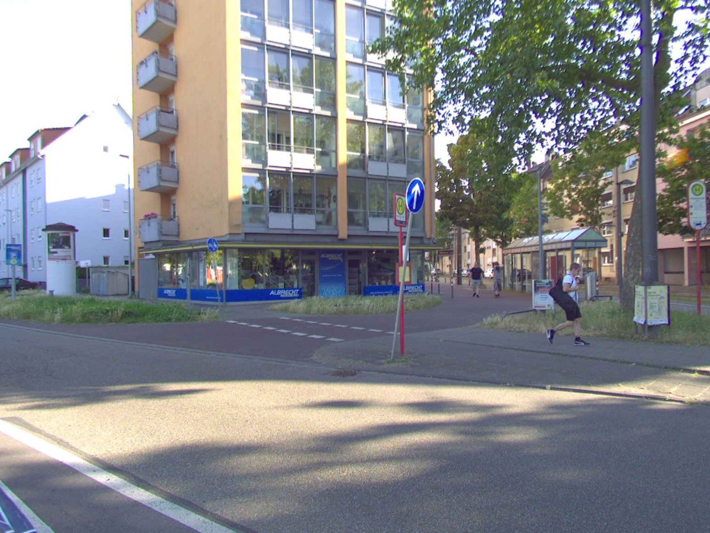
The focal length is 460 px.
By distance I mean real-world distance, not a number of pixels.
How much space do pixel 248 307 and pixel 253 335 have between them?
822 cm

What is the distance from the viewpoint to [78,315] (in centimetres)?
1510

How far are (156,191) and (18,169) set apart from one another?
38.4 metres

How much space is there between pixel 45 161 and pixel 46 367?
140 ft

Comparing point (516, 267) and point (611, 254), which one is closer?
point (516, 267)

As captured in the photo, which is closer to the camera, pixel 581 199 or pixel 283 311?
pixel 283 311

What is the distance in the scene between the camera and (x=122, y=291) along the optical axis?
32134mm

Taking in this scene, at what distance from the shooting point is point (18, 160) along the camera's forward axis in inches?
2017

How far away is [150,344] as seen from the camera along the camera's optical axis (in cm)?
1065

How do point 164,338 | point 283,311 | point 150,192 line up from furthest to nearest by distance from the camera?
point 150,192 > point 283,311 > point 164,338

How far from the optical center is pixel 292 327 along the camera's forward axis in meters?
13.6

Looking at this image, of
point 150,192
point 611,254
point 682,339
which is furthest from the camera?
point 611,254

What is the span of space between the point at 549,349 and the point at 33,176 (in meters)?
52.1

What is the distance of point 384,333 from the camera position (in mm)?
12265

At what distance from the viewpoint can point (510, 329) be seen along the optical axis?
483 inches

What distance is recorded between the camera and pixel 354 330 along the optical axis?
12860 mm

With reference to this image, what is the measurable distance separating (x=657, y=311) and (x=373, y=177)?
48.6 ft

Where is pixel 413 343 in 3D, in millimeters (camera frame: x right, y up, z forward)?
(1332, -1696, 10504)

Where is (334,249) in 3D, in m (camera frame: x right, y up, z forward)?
(-1.02, 0.82, 22.25)

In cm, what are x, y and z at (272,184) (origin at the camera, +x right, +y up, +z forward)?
(-396, 382, 2204)

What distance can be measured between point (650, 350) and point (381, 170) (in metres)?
16.2

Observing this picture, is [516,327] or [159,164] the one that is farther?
[159,164]

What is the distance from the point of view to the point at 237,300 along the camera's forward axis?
20822 mm
